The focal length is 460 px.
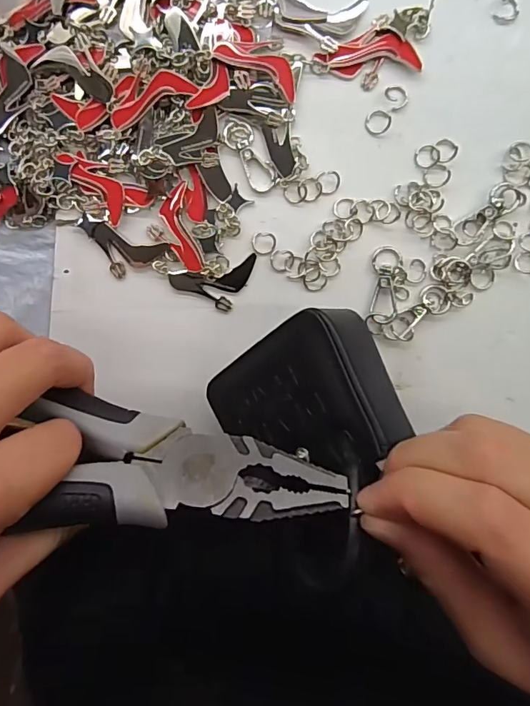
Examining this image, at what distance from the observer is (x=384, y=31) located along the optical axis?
22.0 cm

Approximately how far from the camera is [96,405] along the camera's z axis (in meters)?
0.17

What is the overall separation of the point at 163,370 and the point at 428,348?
0.14 m

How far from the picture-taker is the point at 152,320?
244 mm

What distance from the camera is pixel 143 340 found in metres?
0.24

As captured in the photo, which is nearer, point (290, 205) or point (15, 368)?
point (15, 368)

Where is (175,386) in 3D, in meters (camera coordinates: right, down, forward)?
(-0.047, 0.017, 0.243)

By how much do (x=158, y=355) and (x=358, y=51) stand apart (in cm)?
18.7

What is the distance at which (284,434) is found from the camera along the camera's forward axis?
0.20 meters

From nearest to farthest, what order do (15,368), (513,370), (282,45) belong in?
(15,368) → (282,45) → (513,370)

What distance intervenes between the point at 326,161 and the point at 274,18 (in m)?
0.08

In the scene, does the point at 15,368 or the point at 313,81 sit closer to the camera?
the point at 15,368

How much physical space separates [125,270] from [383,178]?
144mm

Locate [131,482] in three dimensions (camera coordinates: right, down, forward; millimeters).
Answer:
(-45, 42, 159)

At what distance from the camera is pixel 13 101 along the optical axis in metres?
0.21

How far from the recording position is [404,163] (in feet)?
0.78

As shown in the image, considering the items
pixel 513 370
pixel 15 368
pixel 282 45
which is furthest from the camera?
pixel 513 370

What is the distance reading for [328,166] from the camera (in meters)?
0.23

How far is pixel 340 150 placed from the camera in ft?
0.77

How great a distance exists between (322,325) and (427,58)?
0.16m

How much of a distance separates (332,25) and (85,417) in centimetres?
22.0

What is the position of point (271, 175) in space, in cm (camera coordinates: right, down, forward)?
(0.3, -9.2, 23.3)
